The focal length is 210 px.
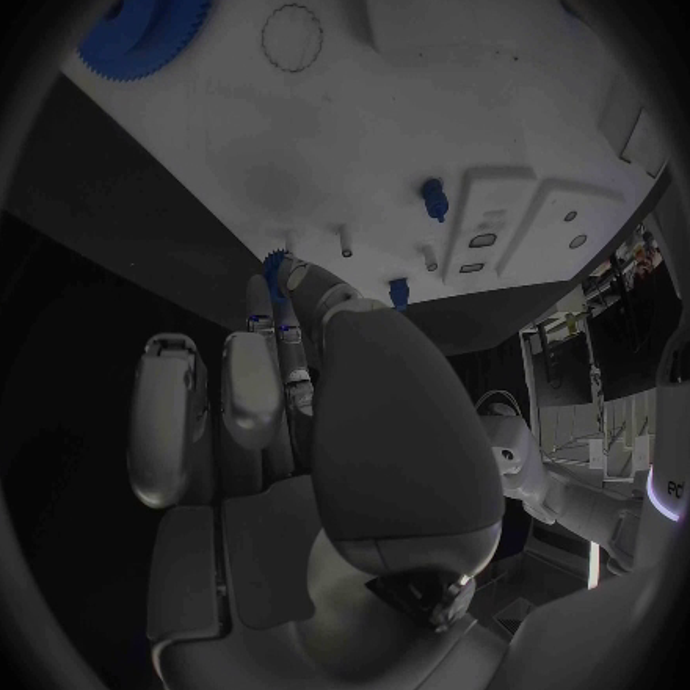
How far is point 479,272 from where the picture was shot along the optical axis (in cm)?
18.8

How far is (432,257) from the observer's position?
16.4cm

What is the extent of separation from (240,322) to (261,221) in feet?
0.597

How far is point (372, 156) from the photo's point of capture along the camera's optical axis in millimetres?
96

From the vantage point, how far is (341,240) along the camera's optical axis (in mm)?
143

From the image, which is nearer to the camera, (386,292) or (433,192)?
(433,192)

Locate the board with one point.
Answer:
[428, 115]

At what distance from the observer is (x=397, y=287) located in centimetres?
20.9

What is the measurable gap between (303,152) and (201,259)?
4.74 inches

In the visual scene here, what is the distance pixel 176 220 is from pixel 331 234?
11.5 centimetres

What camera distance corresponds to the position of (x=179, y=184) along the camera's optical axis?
0.086 meters

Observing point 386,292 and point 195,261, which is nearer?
point 195,261

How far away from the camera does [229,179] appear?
9.4cm

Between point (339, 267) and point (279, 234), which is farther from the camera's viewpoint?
point (339, 267)

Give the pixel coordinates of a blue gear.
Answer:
(146, 21)

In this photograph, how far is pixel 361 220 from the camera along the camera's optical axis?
13.9 centimetres

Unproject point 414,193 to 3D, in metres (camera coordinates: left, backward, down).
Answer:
(-0.046, -0.119, -0.078)

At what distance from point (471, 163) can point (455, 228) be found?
0.158 ft

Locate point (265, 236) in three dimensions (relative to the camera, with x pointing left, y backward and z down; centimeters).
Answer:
(5.7, -14.0, -6.5)
